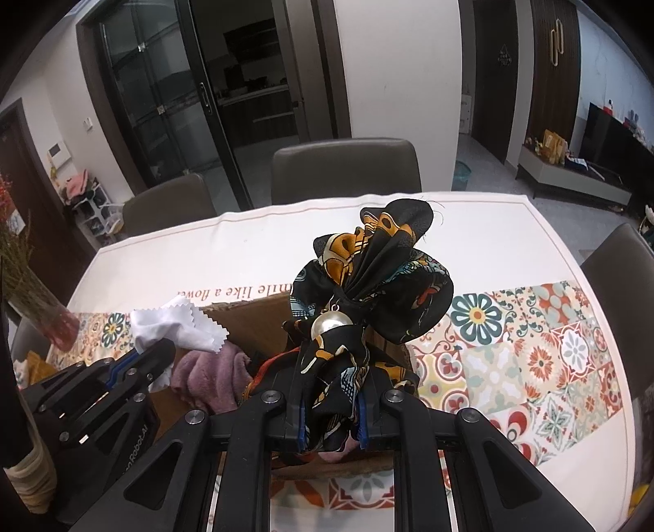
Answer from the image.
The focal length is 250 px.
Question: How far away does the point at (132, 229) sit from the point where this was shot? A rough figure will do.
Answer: 0.64 m

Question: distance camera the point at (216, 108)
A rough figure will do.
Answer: 1.09 m

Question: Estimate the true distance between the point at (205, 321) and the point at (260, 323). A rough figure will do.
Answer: 0.07 m

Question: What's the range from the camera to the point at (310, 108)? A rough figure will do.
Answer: 1.22 m

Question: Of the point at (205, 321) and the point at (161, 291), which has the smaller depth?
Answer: the point at (205, 321)

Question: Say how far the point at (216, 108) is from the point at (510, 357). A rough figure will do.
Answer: 1.65 m

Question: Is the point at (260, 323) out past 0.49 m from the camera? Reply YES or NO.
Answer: NO

